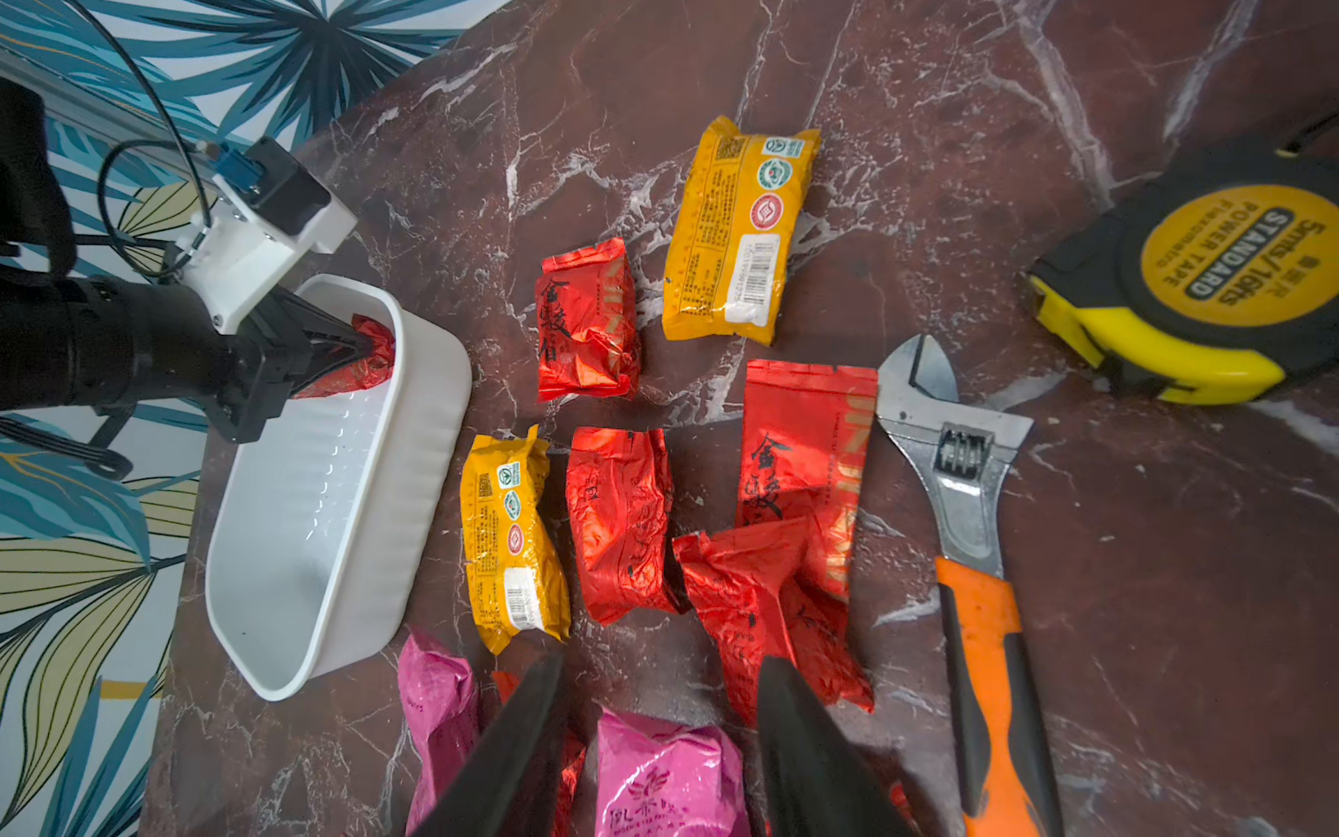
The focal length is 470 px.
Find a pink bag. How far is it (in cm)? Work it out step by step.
Location: (667, 775)
Edges: (597, 772), (742, 772)
Apparent size = 742 - 597 = 145 px
Physical size ≈ 5.5 cm
Depth = focal length · physical size / apparent size = 470 · 5.5 / 145 = 17.8 cm
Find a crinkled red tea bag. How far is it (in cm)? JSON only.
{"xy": [371, 361], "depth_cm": 35.8}
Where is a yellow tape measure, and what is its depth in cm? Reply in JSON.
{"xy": [1195, 268], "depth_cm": 14.0}
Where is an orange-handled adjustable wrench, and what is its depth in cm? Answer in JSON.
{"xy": [972, 508], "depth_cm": 17.8}
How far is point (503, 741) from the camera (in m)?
0.070
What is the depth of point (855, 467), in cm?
19.2
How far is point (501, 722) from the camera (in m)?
0.074
